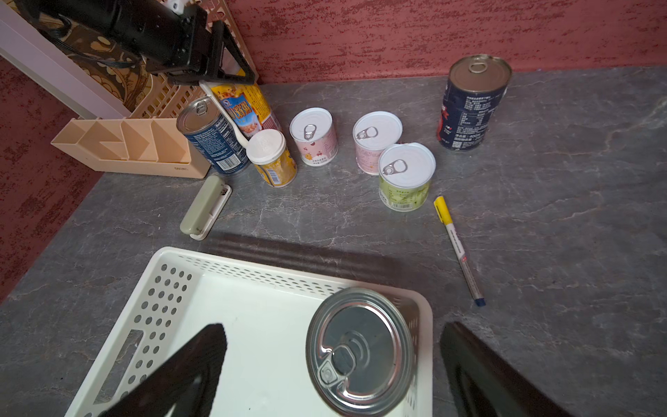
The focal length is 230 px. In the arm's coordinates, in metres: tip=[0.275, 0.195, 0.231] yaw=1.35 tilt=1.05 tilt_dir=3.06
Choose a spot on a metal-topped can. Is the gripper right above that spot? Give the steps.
Metal-topped can: at (360, 353)
Where the gripper would land: (361, 351)
Error right in the picture ≈ -0.001 m
Error up in the picture ≈ -0.001 m
Picture right, in the arm's axes = (cos(yaw), sin(yaw)) = (cos(1.35), sin(1.35)) = (0.219, 0.976)
Picture up, in the arm's axes = (-sin(yaw), cos(yaw)) = (-0.976, 0.219)
Move = error right × picture right + error up × picture up = -0.001 × (0.219, 0.976) + (-0.001) × (-0.976, 0.219) = (0.001, -0.001) m
Target = tip + move = (0.275, 0.195) + (0.001, -0.001) = (0.276, 0.194) m
Length of the move = √(0.001² + (-0.001)²) = 0.001 m
Lined up (within 0.02 m)? 0.001 < 0.02, so yes
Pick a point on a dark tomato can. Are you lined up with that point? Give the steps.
Dark tomato can: at (469, 105)
Where the gripper would land: (361, 351)
Error right in the picture ≈ 0.160 m
Error up in the picture ≈ 0.270 m
Picture right, in the arm's axes = (cos(yaw), sin(yaw)) = (cos(1.35), sin(1.35)) = (0.219, 0.976)
Picture up, in the arm's axes = (-sin(yaw), cos(yaw)) = (-0.976, 0.219)
Move = error right × picture right + error up × picture up = 0.160 × (0.219, 0.976) + 0.270 × (-0.976, 0.219) = (-0.228, 0.215) m
Target = tip + move = (0.275, 0.195) + (-0.228, 0.215) = (0.047, 0.410) m
Length of the move = √((-0.228)² + 0.215²) = 0.313 m
Lined up (within 0.02 m)? 0.313 ≥ 0.02, so no
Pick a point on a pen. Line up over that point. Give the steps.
Pen: at (459, 249)
Where the gripper would land: (361, 351)
Error right in the picture ≈ 0.123 m
Error up in the picture ≈ 0.112 m
Picture right, in the arm's axes = (cos(yaw), sin(yaw)) = (cos(1.35), sin(1.35)) = (0.219, 0.976)
Picture up, in the arm's axes = (-sin(yaw), cos(yaw)) = (-0.976, 0.219)
Move = error right × picture right + error up × picture up = 0.123 × (0.219, 0.976) + 0.112 × (-0.976, 0.219) = (-0.082, 0.145) m
Target = tip + move = (0.275, 0.195) + (-0.082, 0.145) = (0.193, 0.340) m
Length of the move = √((-0.082)² + 0.145²) = 0.167 m
Lined up to begin with (within 0.02 m)? 0.167 ≥ 0.02, so no
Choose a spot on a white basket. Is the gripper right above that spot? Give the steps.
White basket: at (155, 288)
Where the gripper would land: (361, 351)
Error right in the picture ≈ -0.265 m
Error up in the picture ≈ 0.066 m
Picture right, in the arm's axes = (cos(yaw), sin(yaw)) = (cos(1.35), sin(1.35)) = (0.219, 0.976)
Picture up, in the arm's axes = (-sin(yaw), cos(yaw)) = (-0.976, 0.219)
Move = error right × picture right + error up × picture up = -0.265 × (0.219, 0.976) + 0.066 × (-0.976, 0.219) = (-0.122, -0.244) m
Target = tip + move = (0.275, 0.195) + (-0.122, -0.244) = (0.153, -0.049) m
Length of the move = √((-0.122)² + (-0.244)²) = 0.273 m
Lined up (within 0.02 m)? 0.273 ≥ 0.02, so no
